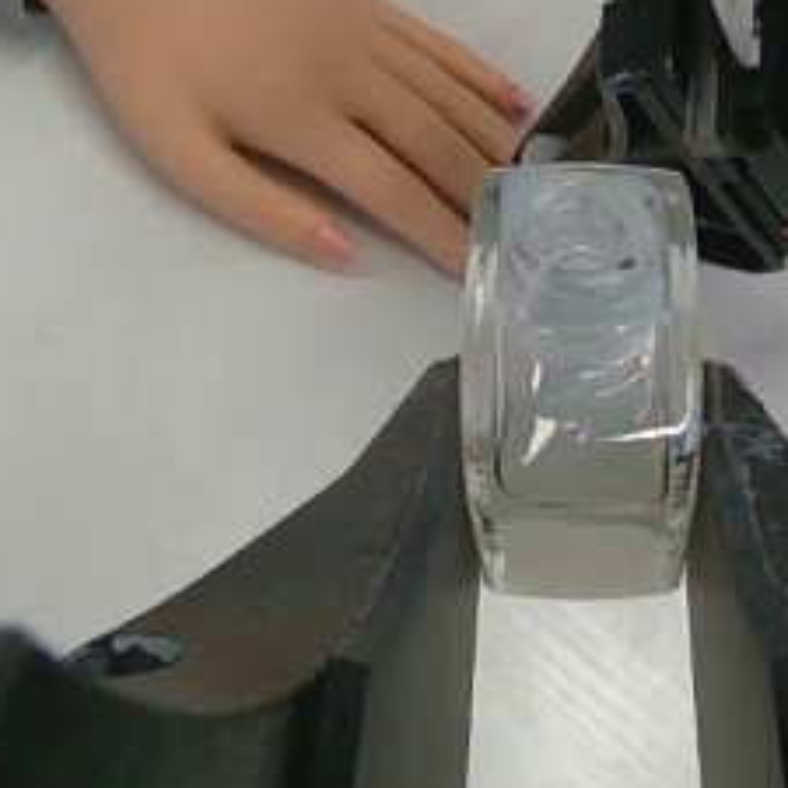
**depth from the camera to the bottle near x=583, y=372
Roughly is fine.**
0.12 meters.

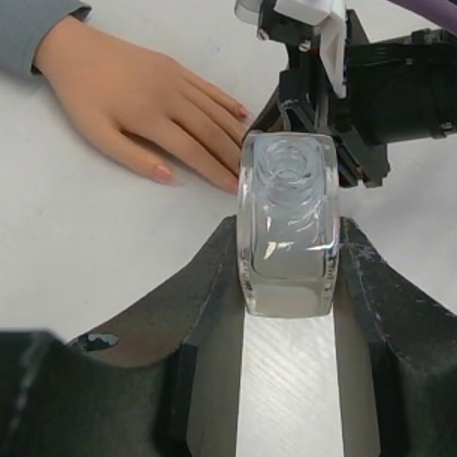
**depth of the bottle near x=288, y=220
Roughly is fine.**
0.12 meters.

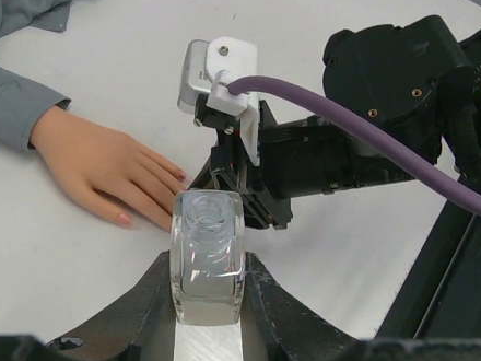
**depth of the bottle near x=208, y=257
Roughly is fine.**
0.12 meters.

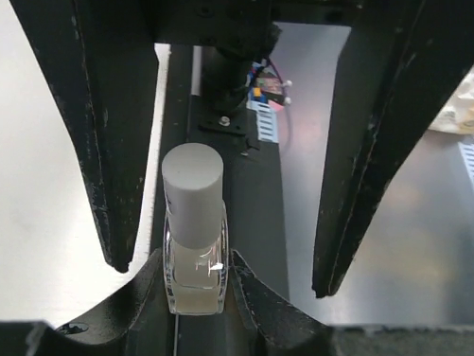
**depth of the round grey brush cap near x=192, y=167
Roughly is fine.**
0.10 meters.

